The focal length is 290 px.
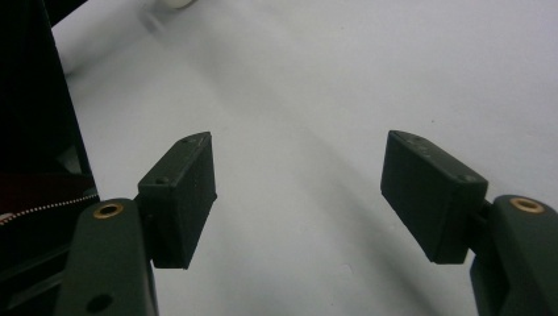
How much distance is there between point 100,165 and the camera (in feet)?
0.767

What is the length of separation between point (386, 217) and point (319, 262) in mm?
38

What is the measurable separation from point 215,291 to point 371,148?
0.111m

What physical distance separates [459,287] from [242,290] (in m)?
0.094

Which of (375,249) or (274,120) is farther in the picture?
(274,120)

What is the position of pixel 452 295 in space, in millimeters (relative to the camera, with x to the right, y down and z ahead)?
(67, 54, 110)

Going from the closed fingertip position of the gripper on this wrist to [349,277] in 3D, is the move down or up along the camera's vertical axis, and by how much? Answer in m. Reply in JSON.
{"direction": "down", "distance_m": 0.046}

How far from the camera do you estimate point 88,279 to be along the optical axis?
50 mm

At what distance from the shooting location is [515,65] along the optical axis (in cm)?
15.1

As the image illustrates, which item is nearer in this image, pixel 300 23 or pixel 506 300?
pixel 506 300

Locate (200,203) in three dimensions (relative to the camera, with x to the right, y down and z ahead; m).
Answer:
(-0.024, 0.014, 0.089)

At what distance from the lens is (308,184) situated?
0.516 feet

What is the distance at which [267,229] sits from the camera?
0.152 meters

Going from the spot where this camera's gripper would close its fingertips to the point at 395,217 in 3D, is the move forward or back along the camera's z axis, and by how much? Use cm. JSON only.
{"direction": "forward", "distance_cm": 2.0}

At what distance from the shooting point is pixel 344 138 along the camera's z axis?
0.164 meters

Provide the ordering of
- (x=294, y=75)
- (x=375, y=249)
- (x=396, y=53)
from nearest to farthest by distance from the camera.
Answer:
(x=375, y=249) < (x=396, y=53) < (x=294, y=75)

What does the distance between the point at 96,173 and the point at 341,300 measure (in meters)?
0.210

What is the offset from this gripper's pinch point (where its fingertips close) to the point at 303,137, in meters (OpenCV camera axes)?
(0.006, -0.019, 0.063)

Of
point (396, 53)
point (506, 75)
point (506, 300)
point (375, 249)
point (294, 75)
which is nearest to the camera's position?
point (506, 300)

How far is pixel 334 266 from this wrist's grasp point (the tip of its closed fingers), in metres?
0.050

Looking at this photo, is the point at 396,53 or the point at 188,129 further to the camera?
the point at 188,129

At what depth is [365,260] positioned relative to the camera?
128 mm

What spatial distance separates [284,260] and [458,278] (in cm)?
7.4

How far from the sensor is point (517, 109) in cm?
13.8

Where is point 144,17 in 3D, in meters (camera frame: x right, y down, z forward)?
(-0.169, -0.176, 0.357)

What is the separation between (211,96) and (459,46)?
17.3 cm

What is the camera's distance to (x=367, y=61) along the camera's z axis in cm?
18.9
